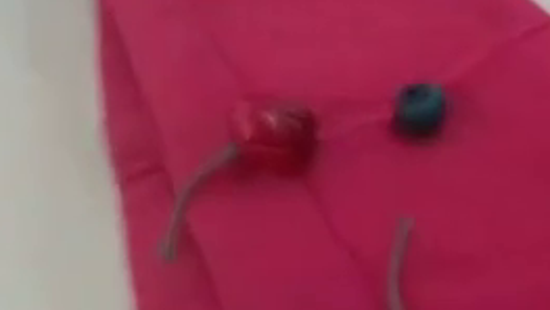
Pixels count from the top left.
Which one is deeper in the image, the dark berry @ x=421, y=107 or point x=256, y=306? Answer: the dark berry @ x=421, y=107
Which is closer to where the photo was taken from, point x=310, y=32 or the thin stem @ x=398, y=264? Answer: the thin stem @ x=398, y=264
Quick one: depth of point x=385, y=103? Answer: 18.8 centimetres
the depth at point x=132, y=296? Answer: 17.0 centimetres
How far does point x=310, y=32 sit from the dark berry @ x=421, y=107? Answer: 4.9 centimetres
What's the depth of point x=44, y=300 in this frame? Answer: 17.3 centimetres
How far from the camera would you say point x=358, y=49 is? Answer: 20.3 centimetres
